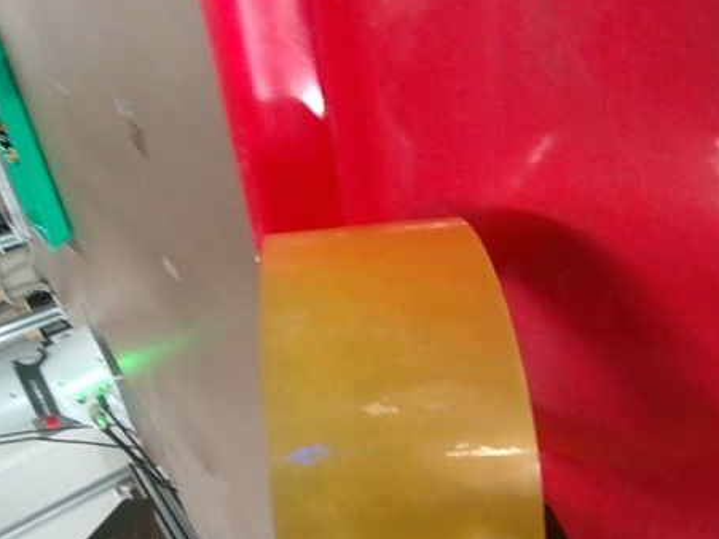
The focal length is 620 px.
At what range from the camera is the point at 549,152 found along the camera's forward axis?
0.148 meters

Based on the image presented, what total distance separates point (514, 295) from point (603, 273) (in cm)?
3.3

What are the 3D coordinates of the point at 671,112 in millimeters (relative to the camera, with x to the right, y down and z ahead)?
(61, -31, 119)

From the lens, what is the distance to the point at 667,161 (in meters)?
0.123

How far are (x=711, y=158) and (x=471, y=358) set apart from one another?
0.060m

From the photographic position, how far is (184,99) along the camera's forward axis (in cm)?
34.5

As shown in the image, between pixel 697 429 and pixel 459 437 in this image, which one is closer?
pixel 459 437

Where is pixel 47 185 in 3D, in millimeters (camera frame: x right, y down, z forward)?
(-455, -122, 918)

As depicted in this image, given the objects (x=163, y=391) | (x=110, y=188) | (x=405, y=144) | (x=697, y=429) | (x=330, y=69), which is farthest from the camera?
(x=163, y=391)

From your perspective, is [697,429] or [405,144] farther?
[405,144]

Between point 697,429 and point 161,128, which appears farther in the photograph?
point 161,128

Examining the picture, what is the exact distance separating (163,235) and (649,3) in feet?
1.424

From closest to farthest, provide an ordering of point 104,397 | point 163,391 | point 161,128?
point 161,128, point 163,391, point 104,397

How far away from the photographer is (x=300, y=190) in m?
0.230

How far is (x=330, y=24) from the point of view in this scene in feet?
0.667

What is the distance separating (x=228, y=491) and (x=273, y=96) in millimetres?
567

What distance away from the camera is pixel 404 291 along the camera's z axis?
123 millimetres

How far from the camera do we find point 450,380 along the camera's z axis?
112 mm

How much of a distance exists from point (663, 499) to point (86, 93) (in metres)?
0.530

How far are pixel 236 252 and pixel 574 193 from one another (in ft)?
0.826

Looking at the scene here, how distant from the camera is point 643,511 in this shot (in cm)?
16.2

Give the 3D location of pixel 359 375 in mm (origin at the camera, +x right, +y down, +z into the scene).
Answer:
(0, 20, 114)

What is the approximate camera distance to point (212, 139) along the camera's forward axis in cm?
33.1
